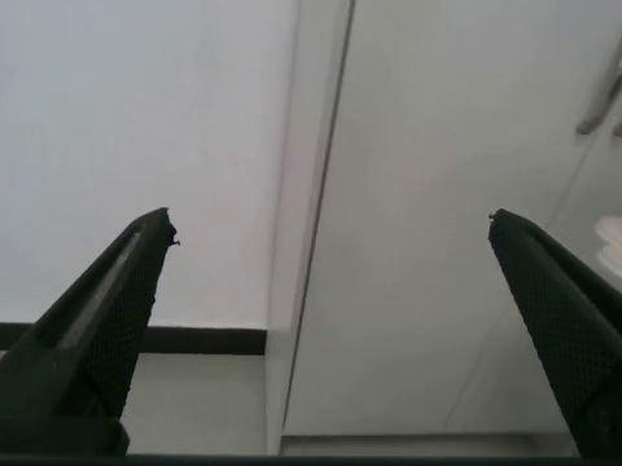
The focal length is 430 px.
Of the spot at column 528, row 372 and the spot at column 357, row 30, which lies nearer to the camera?

the spot at column 357, row 30

depth of the spot at column 217, row 377
[m] Round it.

0.86 metres

Distance between the spot at column 217, row 377 and the spot at column 528, row 372 please
[m] Round it.

0.57 metres

Which has the lower depth value, the spot at column 503, row 88 or the spot at column 463, row 429?

the spot at column 503, row 88

Range to the spot at column 236, row 259? [m] Round it.

0.80 metres

How long would a straight line from the spot at column 236, row 259 to the spot at column 20, row 42 be? [m] Round it.

0.47 metres

Can you tell how far the spot at column 20, row 42 is from the camera? [m] Round it.

0.57 metres

how far the spot at column 503, row 88 from the spot at column 357, row 30
[m] Round it.

0.15 metres

